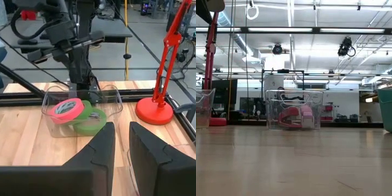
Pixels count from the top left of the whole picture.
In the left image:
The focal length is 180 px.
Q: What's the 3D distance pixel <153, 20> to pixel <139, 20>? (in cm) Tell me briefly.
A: distance from pixel <153, 20> to pixel <139, 20> is roughly 56.3 centimeters
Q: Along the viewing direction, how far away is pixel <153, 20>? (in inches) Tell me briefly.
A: Pixel <153, 20> has a depth from the camera of 248.2 inches.
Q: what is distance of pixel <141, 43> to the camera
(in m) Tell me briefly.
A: Pixel <141, 43> has a depth from the camera of 4.251 meters.
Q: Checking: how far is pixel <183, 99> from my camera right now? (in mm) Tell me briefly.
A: The z-distance from the camera to pixel <183, 99> is 2321 millimeters.
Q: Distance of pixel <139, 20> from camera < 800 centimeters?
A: Yep.
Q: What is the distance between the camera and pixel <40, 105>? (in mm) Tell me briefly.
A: From where the picture was taken, pixel <40, 105> is about 733 millimeters away.
